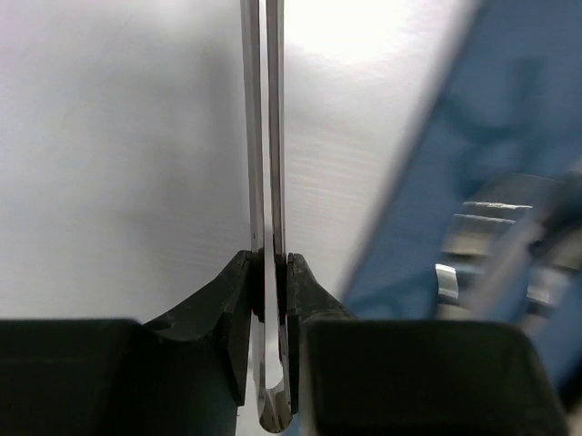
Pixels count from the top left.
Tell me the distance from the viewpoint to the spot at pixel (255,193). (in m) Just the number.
0.155
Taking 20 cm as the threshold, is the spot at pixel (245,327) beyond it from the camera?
No.
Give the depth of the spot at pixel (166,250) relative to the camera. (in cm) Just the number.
16.4
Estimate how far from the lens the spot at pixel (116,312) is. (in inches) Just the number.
7.0
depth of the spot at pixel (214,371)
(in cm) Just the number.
6.4
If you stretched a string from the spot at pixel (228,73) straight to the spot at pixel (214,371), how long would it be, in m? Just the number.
0.108
